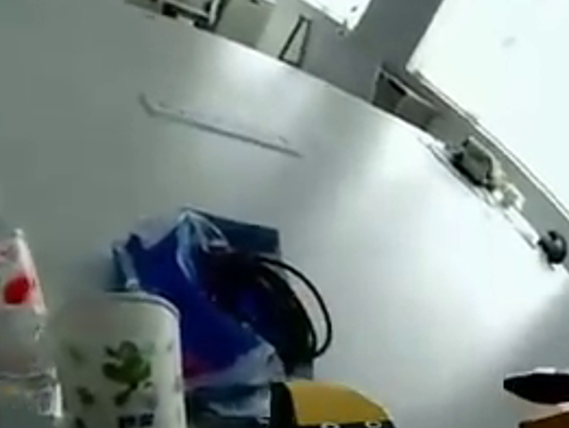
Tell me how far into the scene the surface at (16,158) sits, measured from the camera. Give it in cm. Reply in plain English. 34.9 centimeters from the camera.
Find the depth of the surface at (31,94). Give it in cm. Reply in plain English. Depth: 44.4 centimeters.
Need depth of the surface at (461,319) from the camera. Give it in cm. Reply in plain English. I'd estimate 64.1 centimeters.
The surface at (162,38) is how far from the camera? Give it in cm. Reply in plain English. 90.2 centimeters.
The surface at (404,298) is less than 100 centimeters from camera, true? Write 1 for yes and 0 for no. 1
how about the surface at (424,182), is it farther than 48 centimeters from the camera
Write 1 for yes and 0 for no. 1
